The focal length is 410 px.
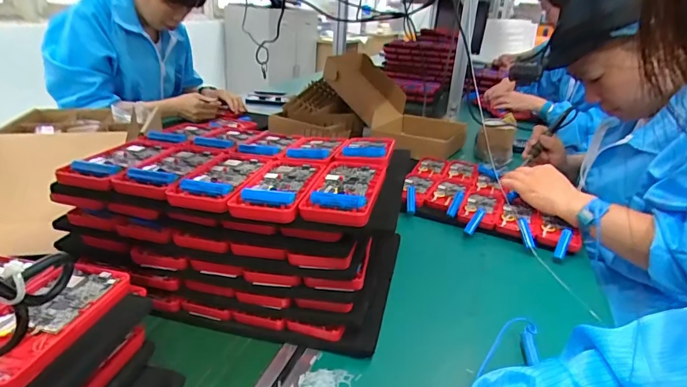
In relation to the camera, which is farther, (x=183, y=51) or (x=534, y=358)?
(x=183, y=51)

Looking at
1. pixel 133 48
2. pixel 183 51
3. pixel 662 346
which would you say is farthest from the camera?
pixel 183 51

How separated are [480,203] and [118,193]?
593 mm

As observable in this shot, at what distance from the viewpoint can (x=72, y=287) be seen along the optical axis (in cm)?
33.5

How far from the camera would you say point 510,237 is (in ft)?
2.241

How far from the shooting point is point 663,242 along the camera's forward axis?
1.821 feet

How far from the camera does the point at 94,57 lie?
111.3cm

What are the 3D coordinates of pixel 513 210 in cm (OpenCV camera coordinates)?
(30.2, 3.1, 73.5)

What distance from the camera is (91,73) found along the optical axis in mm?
1100

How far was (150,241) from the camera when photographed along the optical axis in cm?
44.4

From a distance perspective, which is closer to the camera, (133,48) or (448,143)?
(448,143)

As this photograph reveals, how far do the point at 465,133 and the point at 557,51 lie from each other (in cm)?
40.9

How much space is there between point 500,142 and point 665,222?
0.449m

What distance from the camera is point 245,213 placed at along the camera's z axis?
0.370 metres

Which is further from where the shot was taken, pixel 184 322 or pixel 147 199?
pixel 184 322

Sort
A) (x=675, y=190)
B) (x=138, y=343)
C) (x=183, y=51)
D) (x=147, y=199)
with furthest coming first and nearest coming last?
(x=183, y=51), (x=675, y=190), (x=147, y=199), (x=138, y=343)

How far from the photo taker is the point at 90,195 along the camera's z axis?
41.1 cm

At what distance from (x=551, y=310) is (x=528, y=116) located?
94.5cm

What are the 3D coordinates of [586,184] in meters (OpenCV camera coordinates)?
(0.465, -0.016, 0.795)

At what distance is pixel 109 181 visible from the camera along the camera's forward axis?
0.404m

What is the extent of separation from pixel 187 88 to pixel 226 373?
132.0 centimetres

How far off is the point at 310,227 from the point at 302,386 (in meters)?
0.151

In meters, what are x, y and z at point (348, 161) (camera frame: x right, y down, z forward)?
(0.005, -0.036, 0.473)
